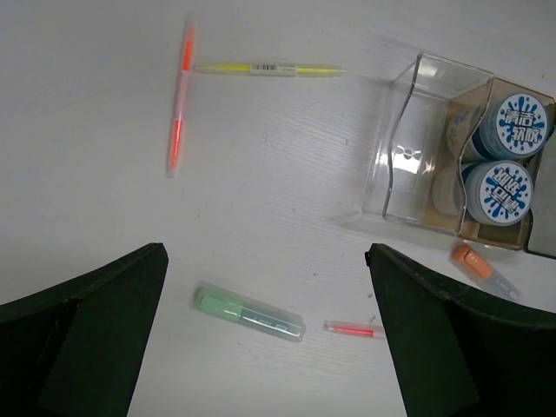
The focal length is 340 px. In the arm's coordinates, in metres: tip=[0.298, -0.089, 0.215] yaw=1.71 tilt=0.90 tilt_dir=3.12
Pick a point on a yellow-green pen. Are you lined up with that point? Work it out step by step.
Yellow-green pen: at (259, 69)
Where the gripper would land if lowered vertically: (234, 227)
Error right in the image ≈ 0.025 m
Error up in the image ≈ 0.161 m
Image right, in the arm's axes = (cos(yaw), sin(yaw)) = (cos(1.71), sin(1.71)) = (-0.139, 0.990)
Image up, in the arm's axes = (-sin(yaw), cos(yaw)) = (-0.990, -0.139)
Move = error right · image right + error up · image up = 0.025 · (-0.139, 0.990) + 0.161 · (-0.990, -0.139) = (-0.163, 0.002) m
New position = tip + move = (0.298, -0.089) + (-0.163, 0.002) = (0.135, -0.087) m
Distance to move = √((-0.163)² + 0.002²) = 0.163 m
Lined up (within 0.02 m)? 0.163 ≥ 0.02, so no
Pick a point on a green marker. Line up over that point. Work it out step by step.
Green marker: at (224, 304)
Where the gripper would land if lowered vertically: (234, 227)
Error right in the image ≈ -0.011 m
Error up in the image ≈ -0.077 m
Image right, in the arm's axes = (cos(yaw), sin(yaw)) = (cos(1.71), sin(1.71)) = (-0.139, 0.990)
Image up, in the arm's axes = (-sin(yaw), cos(yaw)) = (-0.990, -0.139)
Move = error right · image right + error up · image up = -0.011 · (-0.139, 0.990) + (-0.077) · (-0.990, -0.139) = (0.078, 0.000) m
New position = tip + move = (0.298, -0.089) + (0.078, 0.000) = (0.376, -0.089) m
Distance to move = √(0.078² + 0.000²) = 0.078 m
Lined up before the move (within 0.02 m)? 0.078 ≥ 0.02, so no
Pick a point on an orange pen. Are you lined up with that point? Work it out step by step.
Orange pen: at (178, 128)
Where the gripper would land if lowered vertically: (234, 227)
Error right in the image ≈ -0.055 m
Error up in the image ≈ 0.099 m
Image right, in the arm's axes = (cos(yaw), sin(yaw)) = (cos(1.71), sin(1.71)) = (-0.139, 0.990)
Image up, in the arm's axes = (-sin(yaw), cos(yaw)) = (-0.990, -0.139)
Move = error right · image right + error up · image up = -0.055 · (-0.139, 0.990) + 0.099 · (-0.990, -0.139) = (-0.090, -0.068) m
New position = tip + move = (0.298, -0.089) + (-0.090, -0.068) = (0.208, -0.157) m
Distance to move = √((-0.090)² + (-0.068)²) = 0.113 m
Lined up (within 0.02 m)? 0.113 ≥ 0.02, so no
